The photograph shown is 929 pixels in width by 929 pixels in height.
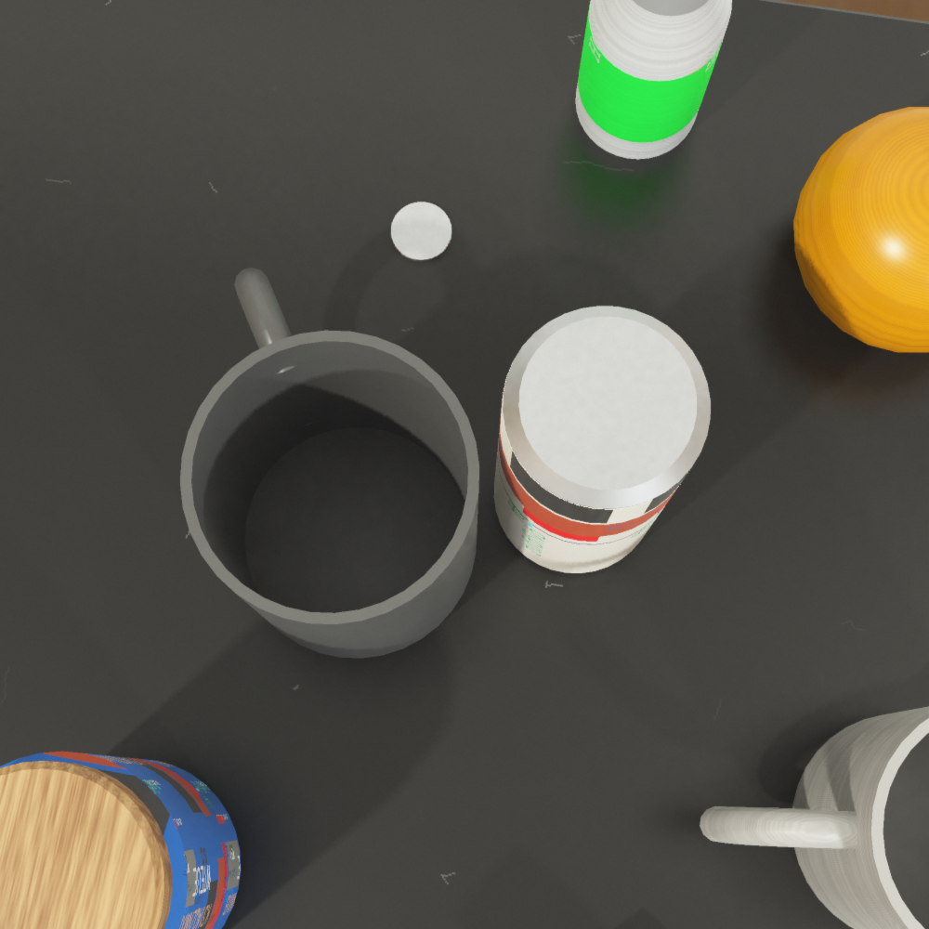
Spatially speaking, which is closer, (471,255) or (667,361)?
(667,361)

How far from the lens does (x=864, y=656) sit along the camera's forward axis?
0.538m

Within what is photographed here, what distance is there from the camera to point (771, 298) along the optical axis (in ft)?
1.841

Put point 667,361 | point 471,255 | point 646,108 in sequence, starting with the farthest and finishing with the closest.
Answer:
1. point 471,255
2. point 646,108
3. point 667,361

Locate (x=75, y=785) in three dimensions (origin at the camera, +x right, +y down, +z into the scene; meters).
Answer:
(-0.095, 0.079, 0.405)

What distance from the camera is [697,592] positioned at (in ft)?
1.777

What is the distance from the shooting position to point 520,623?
0.540m

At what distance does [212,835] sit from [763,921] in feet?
0.582

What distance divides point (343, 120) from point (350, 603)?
16.9cm

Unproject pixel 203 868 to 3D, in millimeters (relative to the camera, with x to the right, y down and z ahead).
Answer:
(-71, 109, 447)

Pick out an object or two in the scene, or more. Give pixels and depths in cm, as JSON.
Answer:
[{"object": "coin", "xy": [421, 231], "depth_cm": 56.4}]

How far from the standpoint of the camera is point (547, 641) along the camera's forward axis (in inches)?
21.21

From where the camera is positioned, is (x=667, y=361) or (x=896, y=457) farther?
(x=896, y=457)

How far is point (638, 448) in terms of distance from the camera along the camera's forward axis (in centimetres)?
41.4

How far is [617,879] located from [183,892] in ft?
0.528

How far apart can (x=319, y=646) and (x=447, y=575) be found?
0.246ft

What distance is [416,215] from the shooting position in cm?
56.5

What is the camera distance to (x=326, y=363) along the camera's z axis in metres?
0.466
